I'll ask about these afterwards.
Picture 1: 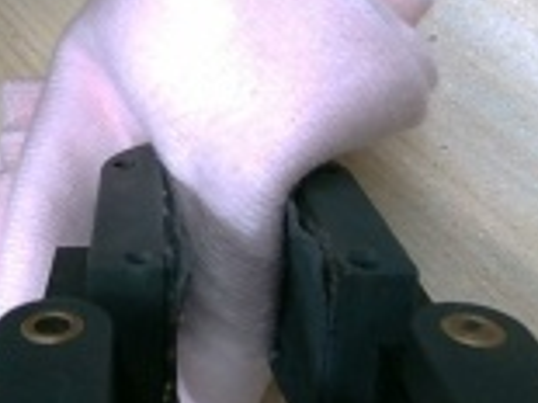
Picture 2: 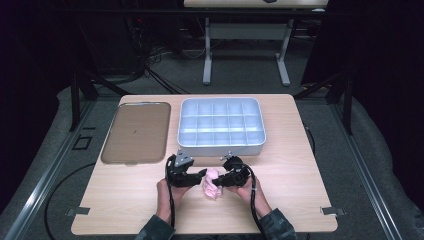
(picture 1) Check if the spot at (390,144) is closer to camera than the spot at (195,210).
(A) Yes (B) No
(B)
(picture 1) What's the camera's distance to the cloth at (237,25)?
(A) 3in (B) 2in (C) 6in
(A)
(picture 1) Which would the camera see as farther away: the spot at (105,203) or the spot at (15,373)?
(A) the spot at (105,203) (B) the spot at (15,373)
(A)
